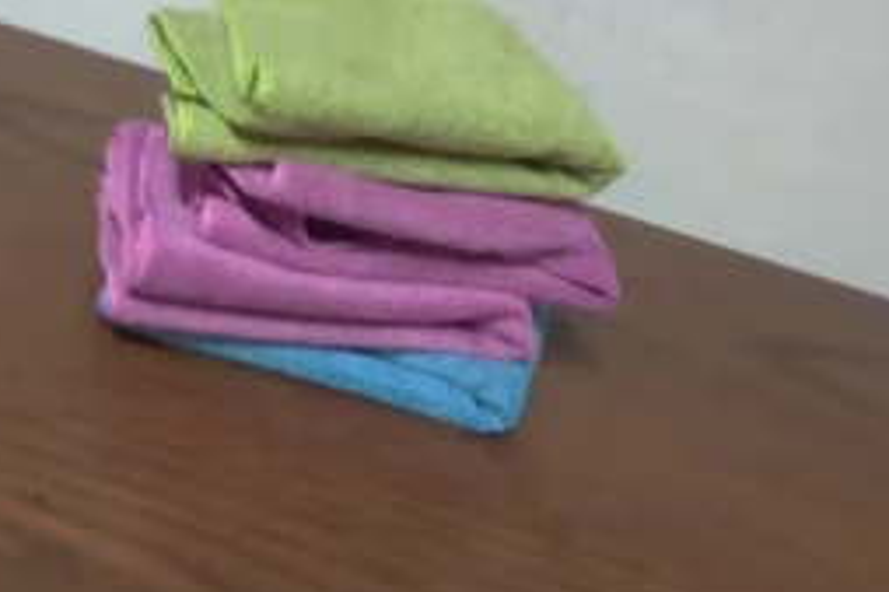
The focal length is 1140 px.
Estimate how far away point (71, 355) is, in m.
0.384
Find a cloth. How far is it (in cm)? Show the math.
Pixel: (383, 78)
Opposite edges: (162, 60), (583, 102)
Span in pixels = √((583 − 162)² + (102 − 60)²) = 423 px
Real span ≈ 15.1 cm
Depth = focal length × real span ÷ span in pixels = 1140 × 15.1 ÷ 423 = 40.7 cm
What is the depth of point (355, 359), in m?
0.408
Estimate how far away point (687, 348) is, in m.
0.519
